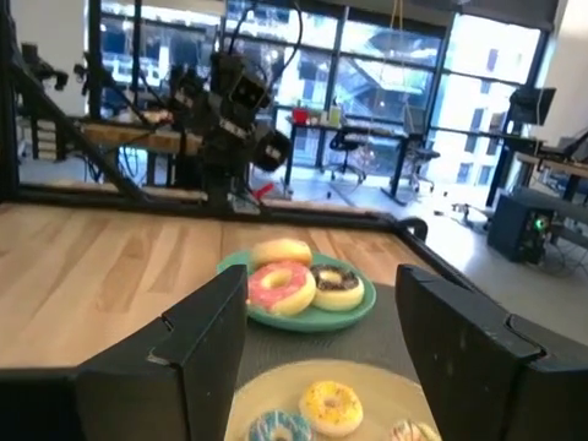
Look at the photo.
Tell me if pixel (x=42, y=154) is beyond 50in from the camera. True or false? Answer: True
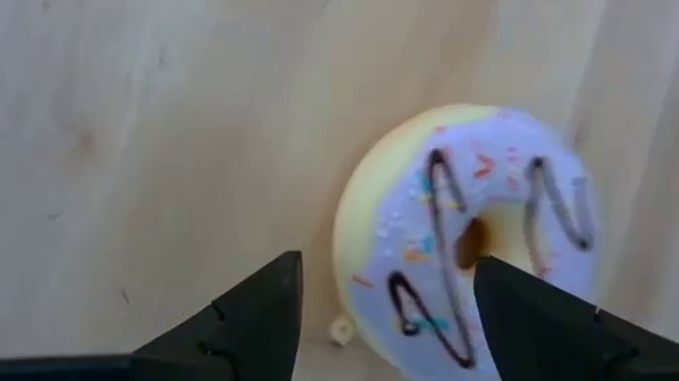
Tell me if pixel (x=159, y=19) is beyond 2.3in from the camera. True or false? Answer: True
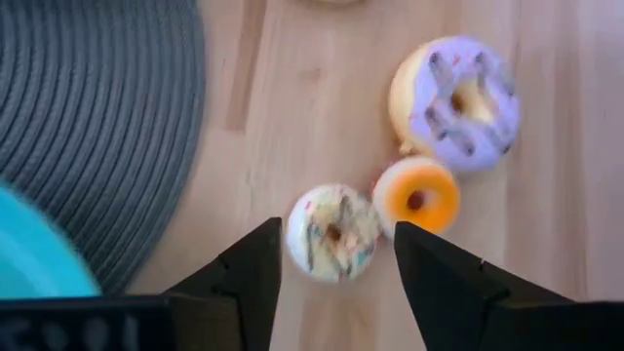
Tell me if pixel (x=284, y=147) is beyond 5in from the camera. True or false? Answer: True
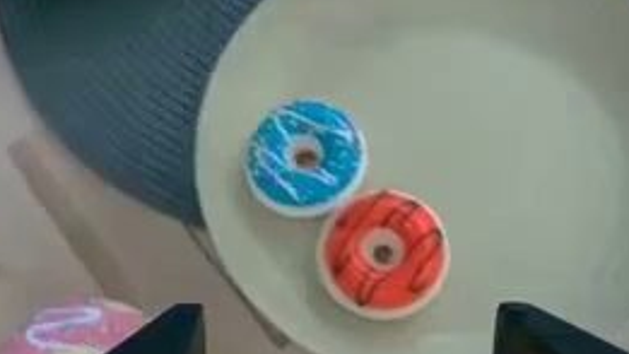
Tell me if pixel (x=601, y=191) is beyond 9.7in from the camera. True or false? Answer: True
